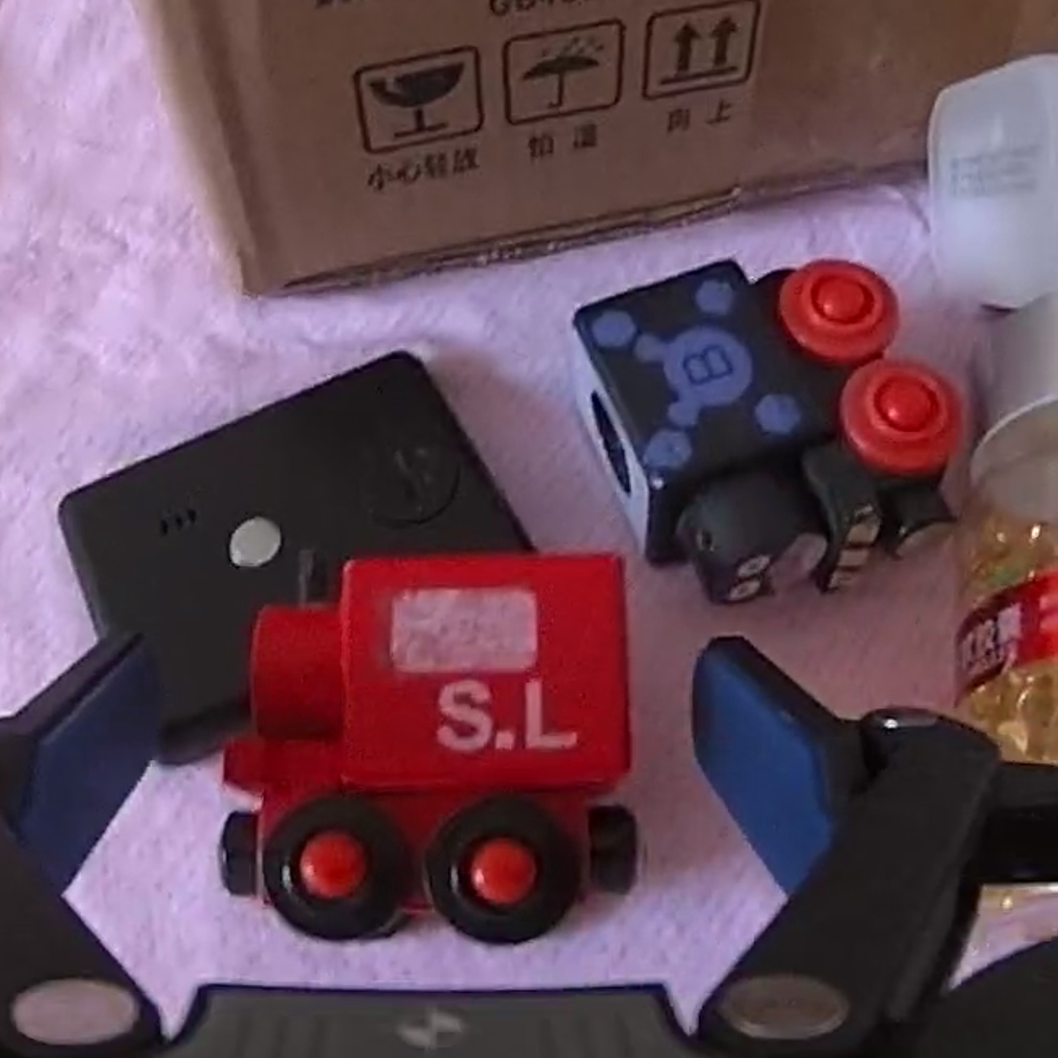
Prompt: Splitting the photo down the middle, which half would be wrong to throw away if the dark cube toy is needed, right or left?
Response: Right.

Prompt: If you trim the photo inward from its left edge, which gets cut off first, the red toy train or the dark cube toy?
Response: The red toy train.

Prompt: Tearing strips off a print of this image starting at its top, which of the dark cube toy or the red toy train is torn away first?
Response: The dark cube toy.

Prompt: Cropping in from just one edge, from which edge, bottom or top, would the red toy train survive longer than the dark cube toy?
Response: Top.

